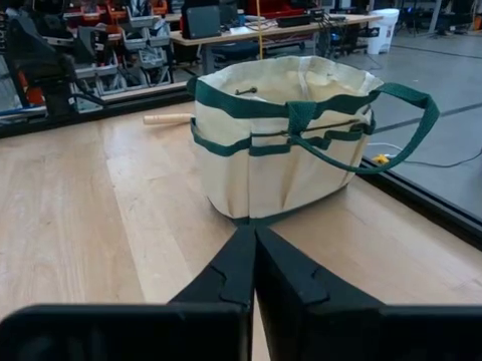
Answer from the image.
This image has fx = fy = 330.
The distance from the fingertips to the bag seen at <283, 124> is 0.181 meters.
